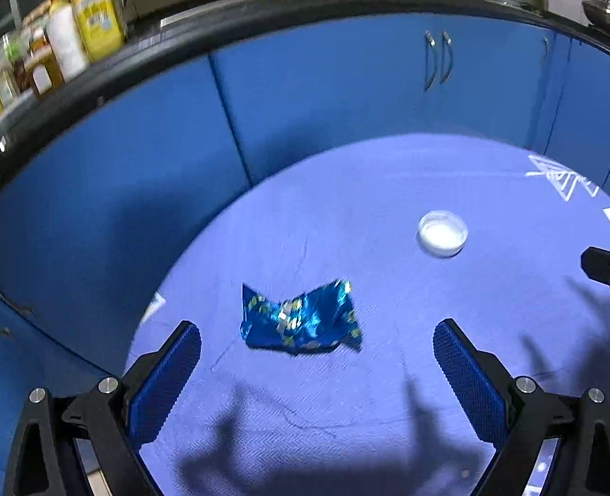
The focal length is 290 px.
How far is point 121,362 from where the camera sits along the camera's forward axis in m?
0.375

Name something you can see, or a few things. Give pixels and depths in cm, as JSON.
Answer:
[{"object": "round blue tablecloth", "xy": [364, 415], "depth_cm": 14.5}, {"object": "small white round lid", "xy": [443, 233], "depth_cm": 21.0}, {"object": "crumpled shiny blue wrapper", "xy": [300, 315], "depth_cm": 16.7}]

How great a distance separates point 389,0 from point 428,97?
21.0cm

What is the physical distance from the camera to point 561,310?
0.505ft

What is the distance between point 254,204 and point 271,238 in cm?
5.0

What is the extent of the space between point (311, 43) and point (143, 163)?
22.7cm

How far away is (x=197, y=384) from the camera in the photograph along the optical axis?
0.168 meters

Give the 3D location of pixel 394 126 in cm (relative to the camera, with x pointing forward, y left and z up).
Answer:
(43.5, -14.6, 20.1)

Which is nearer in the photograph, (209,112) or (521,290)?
(521,290)

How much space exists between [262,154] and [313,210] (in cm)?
12.6

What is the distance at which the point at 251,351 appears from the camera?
0.181m

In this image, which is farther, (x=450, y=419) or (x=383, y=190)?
(x=383, y=190)

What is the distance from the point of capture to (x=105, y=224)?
26.2 cm

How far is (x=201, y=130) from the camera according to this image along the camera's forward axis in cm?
27.4

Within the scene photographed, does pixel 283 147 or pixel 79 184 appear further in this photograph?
pixel 283 147

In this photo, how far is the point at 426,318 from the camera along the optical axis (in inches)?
6.99

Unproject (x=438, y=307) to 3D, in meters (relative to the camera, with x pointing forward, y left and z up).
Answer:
(0.181, -0.091, -0.041)

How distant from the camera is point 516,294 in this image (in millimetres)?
172
